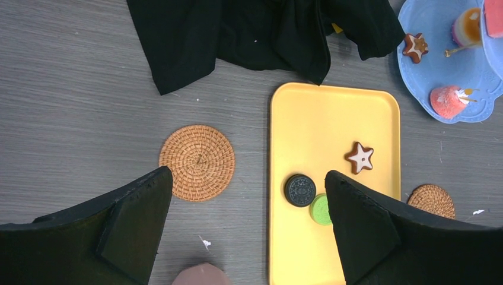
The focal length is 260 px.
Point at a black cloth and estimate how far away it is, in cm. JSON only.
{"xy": [263, 34], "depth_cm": 33.9}
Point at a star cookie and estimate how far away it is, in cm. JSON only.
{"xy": [359, 157], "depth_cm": 38.7}
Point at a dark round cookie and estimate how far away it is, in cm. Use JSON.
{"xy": [299, 186], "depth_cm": 35.6}
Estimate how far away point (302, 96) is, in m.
0.375
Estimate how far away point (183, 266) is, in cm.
32.5
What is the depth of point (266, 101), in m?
0.362
